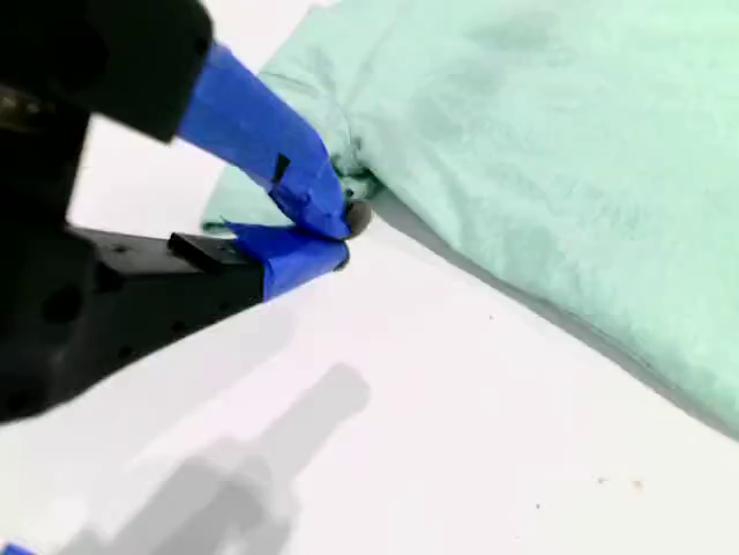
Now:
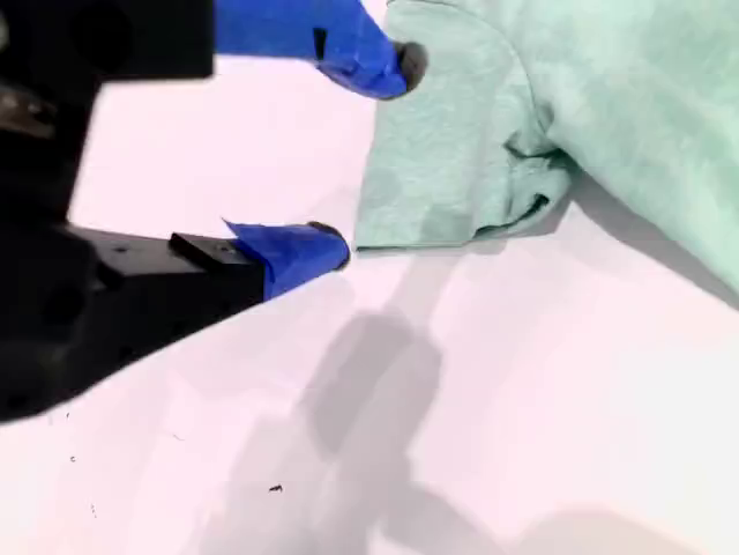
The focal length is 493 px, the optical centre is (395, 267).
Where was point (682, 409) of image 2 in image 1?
[402, 288]
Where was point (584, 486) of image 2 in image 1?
[343, 327]
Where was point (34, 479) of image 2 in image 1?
out of view
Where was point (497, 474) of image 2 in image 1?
[294, 328]
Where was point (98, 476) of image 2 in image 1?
out of view
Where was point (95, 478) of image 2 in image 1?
out of view
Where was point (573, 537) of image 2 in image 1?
[329, 351]
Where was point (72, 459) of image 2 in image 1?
out of view
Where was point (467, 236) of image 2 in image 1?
hidden
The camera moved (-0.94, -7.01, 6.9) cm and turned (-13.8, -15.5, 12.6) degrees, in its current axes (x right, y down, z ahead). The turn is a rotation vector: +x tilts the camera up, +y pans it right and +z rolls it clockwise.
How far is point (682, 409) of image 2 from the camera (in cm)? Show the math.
Match in image 1: (402, 288)
Lens distortion: too large to triangulate
Depth by eye: about 9.9 cm
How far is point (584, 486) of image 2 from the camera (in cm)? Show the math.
Match in image 1: (343, 327)
Lens distortion: too large to triangulate
Depth by eye: about 10.5 cm
